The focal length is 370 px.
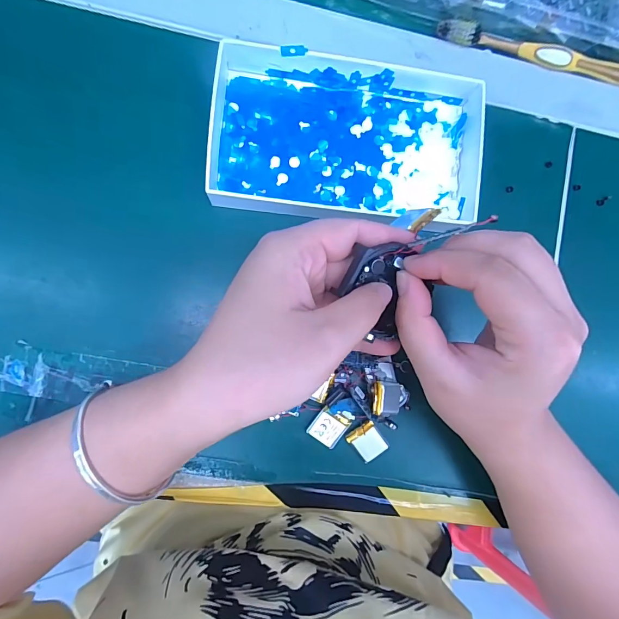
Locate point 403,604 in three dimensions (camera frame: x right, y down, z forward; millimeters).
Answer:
(56, 176, 223)

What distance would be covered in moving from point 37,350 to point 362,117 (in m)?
0.264

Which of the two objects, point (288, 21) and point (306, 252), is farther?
point (288, 21)

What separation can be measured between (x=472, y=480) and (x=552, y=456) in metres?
0.075

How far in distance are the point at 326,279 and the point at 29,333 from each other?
0.194m

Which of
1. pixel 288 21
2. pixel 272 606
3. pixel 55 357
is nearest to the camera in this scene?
pixel 272 606

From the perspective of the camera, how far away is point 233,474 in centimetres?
24.9

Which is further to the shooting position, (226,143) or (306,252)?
(226,143)

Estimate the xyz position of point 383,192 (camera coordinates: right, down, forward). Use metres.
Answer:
(0.051, -0.080, 0.256)

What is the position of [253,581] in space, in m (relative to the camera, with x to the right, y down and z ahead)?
(-0.035, 0.169, 0.231)

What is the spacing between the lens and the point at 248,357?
0.501ft

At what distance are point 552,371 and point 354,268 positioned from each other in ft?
0.314

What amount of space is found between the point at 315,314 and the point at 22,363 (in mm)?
200

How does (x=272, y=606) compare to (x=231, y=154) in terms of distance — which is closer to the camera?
(x=272, y=606)

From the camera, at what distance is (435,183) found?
264 mm

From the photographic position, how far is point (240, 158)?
25.2cm

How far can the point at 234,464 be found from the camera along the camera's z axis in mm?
249

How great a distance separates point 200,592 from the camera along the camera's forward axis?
0.216 meters

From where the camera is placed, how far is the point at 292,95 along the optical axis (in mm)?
259

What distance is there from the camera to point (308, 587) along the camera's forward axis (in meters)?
0.228

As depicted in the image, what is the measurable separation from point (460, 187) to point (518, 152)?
5.9cm

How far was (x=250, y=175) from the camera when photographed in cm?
25.3

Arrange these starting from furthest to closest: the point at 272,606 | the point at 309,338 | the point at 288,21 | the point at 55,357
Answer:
the point at 288,21 → the point at 55,357 → the point at 272,606 → the point at 309,338
